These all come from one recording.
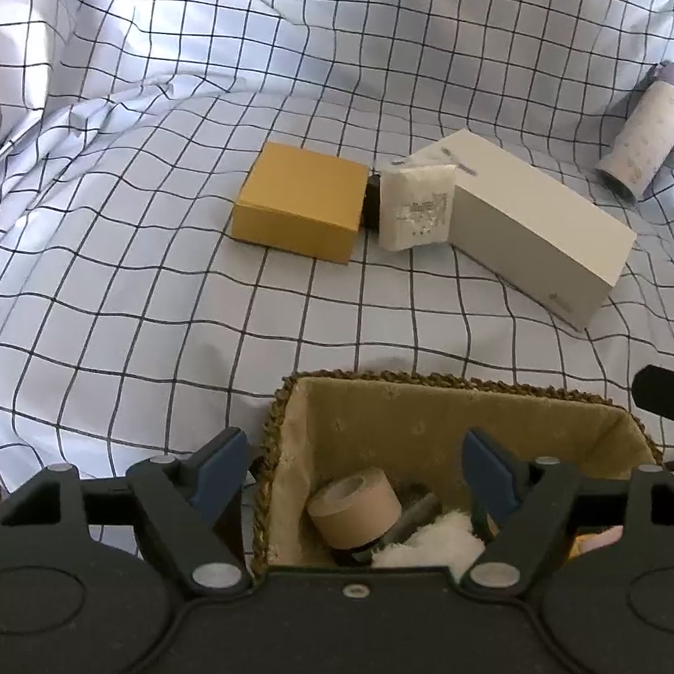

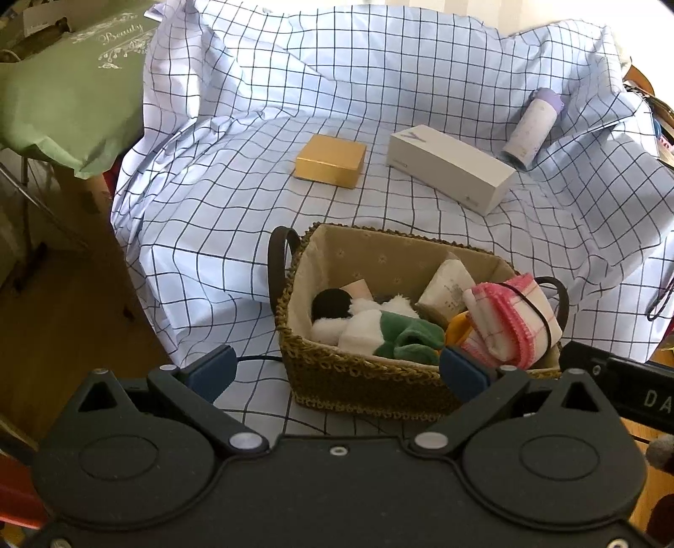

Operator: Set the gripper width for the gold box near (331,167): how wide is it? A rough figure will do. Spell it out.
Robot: three inches
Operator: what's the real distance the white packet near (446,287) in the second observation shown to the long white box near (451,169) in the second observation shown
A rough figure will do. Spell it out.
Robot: seven inches
